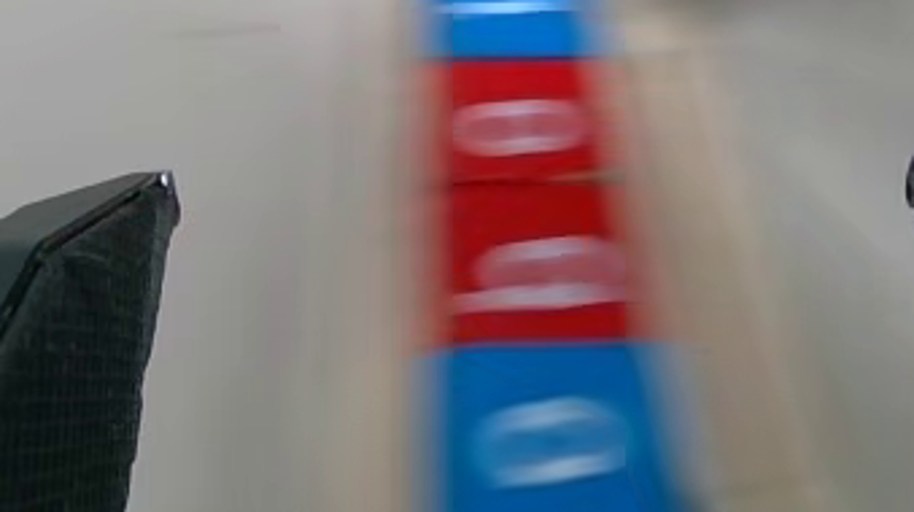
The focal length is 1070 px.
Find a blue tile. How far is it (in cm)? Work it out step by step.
Pixel: (551, 467)
Opposite edges: (431, 455), (668, 449)
Span in pixels = √((668 − 431)² + (455 − 449)²) = 237 px
True span ≈ 3.2 cm
Depth = focal length × true span ÷ span in pixels = 1070 × 3.2 ÷ 237 = 14.4 cm
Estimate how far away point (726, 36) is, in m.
0.22
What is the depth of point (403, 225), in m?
0.18
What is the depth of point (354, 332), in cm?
16.4
